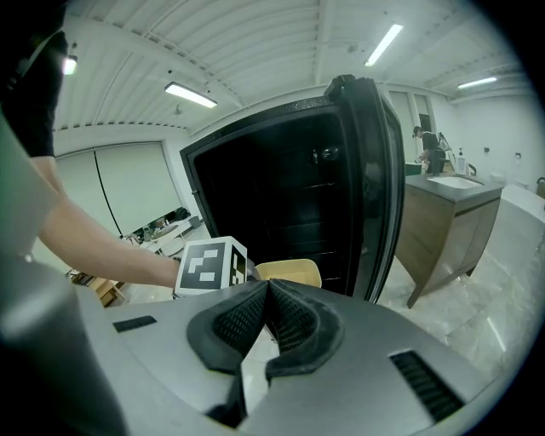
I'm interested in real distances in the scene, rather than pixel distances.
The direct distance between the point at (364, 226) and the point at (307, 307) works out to 20.7cm.
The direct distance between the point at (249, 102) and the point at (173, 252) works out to 397.9cm.
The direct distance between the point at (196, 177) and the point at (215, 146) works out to 9.3cm.
